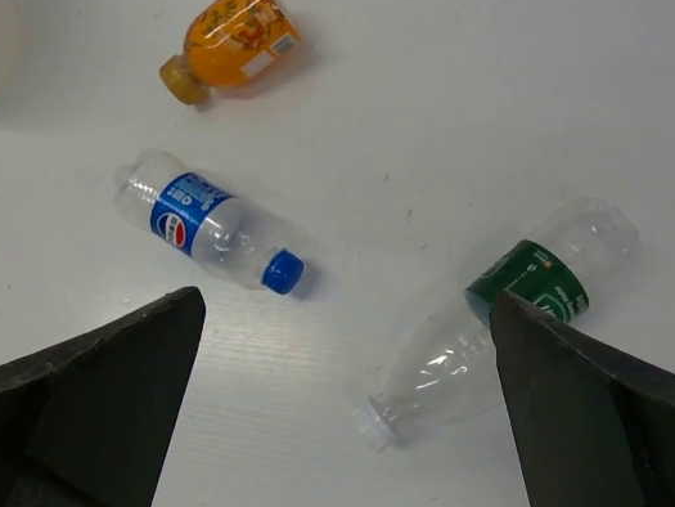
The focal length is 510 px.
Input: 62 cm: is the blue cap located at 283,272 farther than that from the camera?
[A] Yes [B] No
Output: [B] No
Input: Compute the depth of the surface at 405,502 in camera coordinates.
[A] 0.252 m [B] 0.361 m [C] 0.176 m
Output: [B] 0.361 m
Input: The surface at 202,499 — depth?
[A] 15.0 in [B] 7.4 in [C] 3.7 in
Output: [A] 15.0 in
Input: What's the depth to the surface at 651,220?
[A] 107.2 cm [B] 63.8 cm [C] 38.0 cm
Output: [C] 38.0 cm
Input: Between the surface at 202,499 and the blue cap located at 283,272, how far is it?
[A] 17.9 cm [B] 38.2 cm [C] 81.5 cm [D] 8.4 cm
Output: [A] 17.9 cm
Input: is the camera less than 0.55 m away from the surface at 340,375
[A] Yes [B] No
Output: [A] Yes
